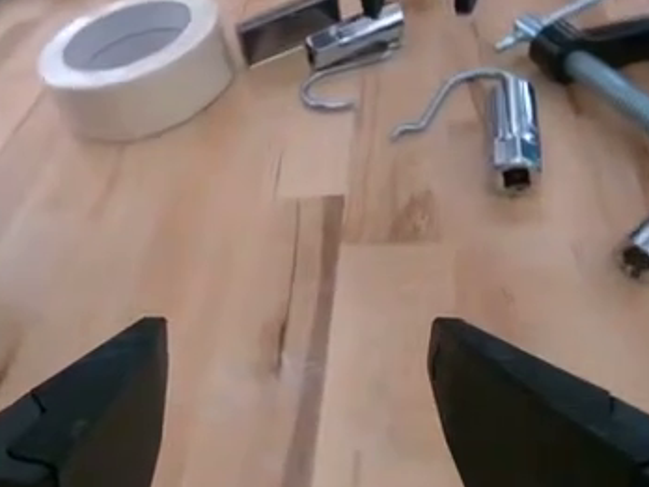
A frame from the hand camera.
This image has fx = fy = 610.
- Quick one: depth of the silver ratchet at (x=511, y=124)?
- 266 millimeters.
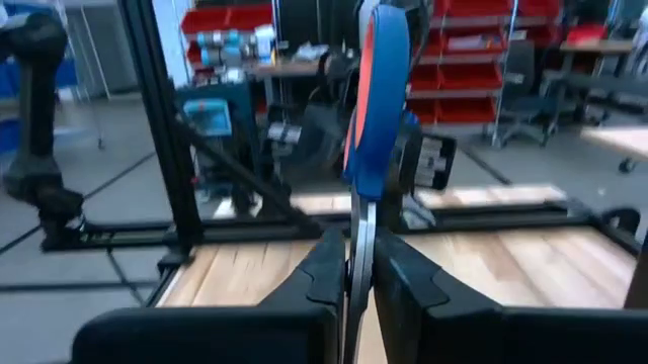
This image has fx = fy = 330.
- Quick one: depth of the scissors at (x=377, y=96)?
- 83 millimeters.
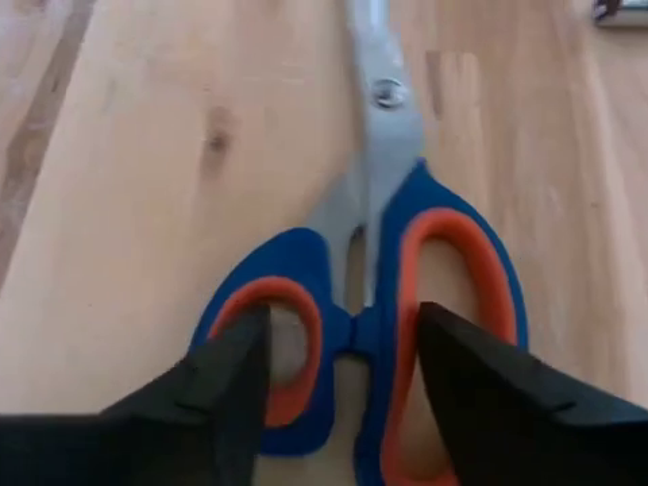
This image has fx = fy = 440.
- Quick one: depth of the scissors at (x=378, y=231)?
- 117 millimeters.
